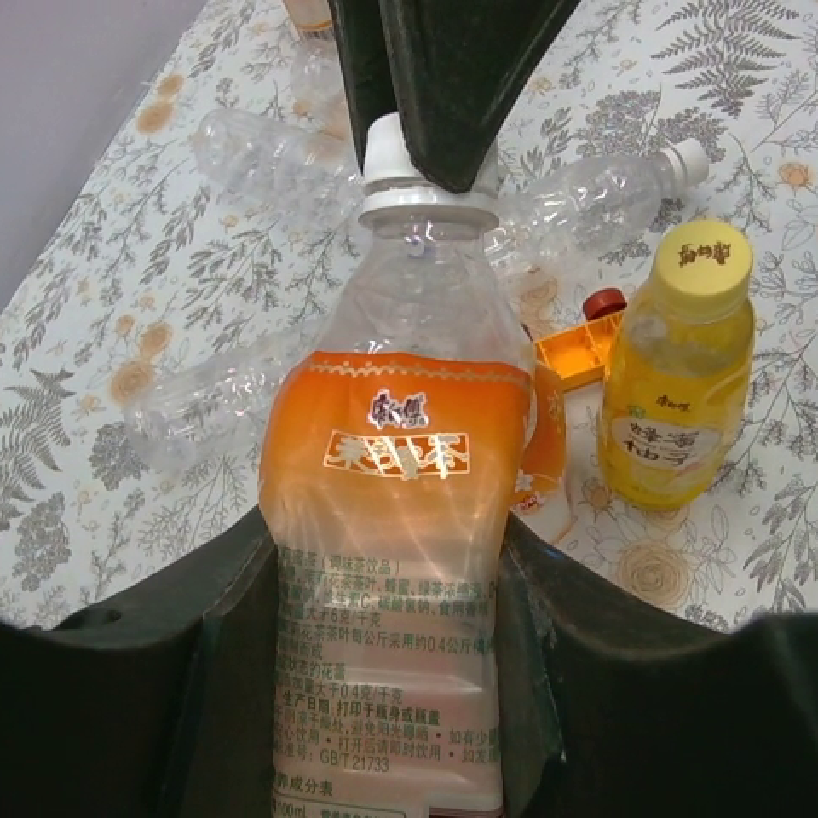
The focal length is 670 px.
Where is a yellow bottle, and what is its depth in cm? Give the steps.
Pixel: (677, 370)
Edges: (612, 353), (748, 375)
Size in the image = √((748 - 612)² + (375 - 353)²) = 138 px
Real size ≈ 5.2 cm
Depth = focal length · real size / size in the image = 670 · 5.2 / 138 = 25.2 cm
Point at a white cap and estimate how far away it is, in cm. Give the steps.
Pixel: (689, 161)
Edges: (679, 143), (696, 183)
Size in the image = √((696 - 679)² + (183 - 143)²) = 43 px
Real size ≈ 2.8 cm
Depth = focal length · real size / size in the image = 670 · 2.8 / 43 = 43.6 cm
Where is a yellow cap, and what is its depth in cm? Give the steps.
Pixel: (701, 271)
Edges: (702, 220), (702, 319)
Size in the image = 319 - 220 = 99 px
Real size ≈ 3.2 cm
Depth = focal length · real size / size in the image = 670 · 3.2 / 99 = 21.7 cm
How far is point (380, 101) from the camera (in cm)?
15.8
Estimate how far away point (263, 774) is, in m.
0.098
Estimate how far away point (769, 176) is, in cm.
45.4
